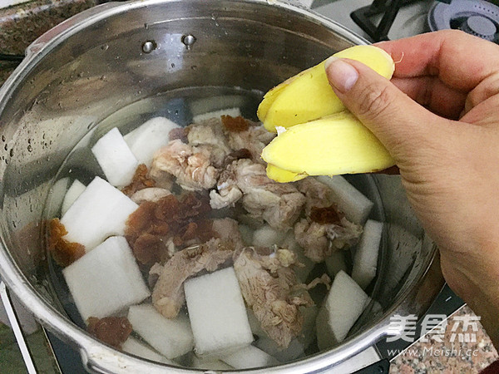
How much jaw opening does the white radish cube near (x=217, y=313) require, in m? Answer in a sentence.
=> The estimated width of the white radish cube near (x=217, y=313) is 0.033 m.
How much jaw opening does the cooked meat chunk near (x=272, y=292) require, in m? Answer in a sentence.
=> The estimated width of the cooked meat chunk near (x=272, y=292) is 0.034 m.
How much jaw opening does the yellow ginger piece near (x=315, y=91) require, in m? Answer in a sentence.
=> The estimated width of the yellow ginger piece near (x=315, y=91) is 0.024 m.
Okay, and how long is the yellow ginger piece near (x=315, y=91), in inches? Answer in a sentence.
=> The estimate for the length of the yellow ginger piece near (x=315, y=91) is 2.7 in.
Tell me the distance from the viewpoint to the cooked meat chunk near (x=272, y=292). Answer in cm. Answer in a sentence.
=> From the lens, the cooked meat chunk near (x=272, y=292) is about 36.9 cm away.
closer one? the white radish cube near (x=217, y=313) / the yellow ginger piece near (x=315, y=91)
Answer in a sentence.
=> Between the white radish cube near (x=217, y=313) and the yellow ginger piece near (x=315, y=91), the one that comes first in depth is the yellow ginger piece.
